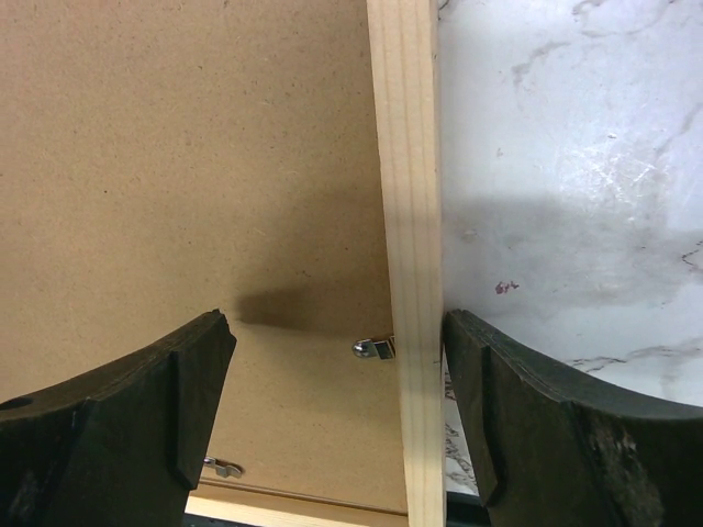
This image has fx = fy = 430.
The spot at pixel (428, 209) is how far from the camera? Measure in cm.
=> Somewhere near 11.9 cm.
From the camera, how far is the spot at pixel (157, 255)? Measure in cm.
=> Somewhere near 15.9 cm.
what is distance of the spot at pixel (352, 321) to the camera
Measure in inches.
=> Roughly 6.0 in.
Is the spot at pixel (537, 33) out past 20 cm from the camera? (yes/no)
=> no
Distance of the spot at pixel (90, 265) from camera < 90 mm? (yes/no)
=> no
